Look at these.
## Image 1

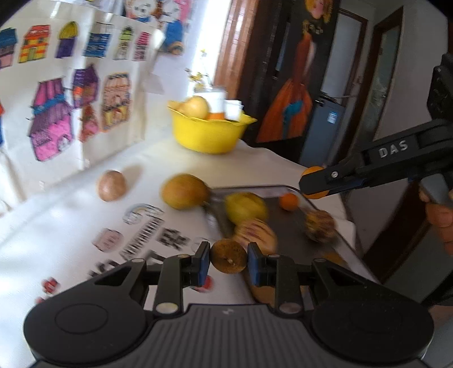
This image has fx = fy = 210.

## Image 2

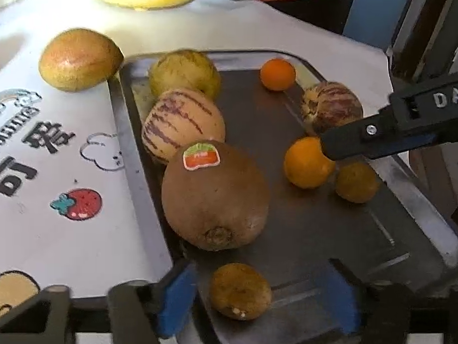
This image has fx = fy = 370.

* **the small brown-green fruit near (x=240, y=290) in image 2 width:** 0.031 m.
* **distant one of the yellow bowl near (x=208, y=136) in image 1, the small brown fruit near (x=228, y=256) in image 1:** The yellow bowl.
